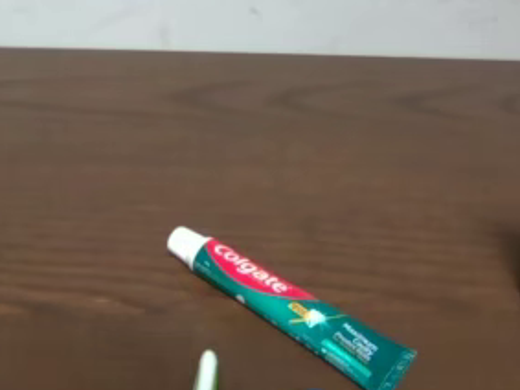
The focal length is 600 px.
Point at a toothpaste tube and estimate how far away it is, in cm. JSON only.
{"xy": [342, 341], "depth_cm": 28.9}
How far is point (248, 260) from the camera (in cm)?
32.2
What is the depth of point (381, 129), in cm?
48.9
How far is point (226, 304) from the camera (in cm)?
32.3
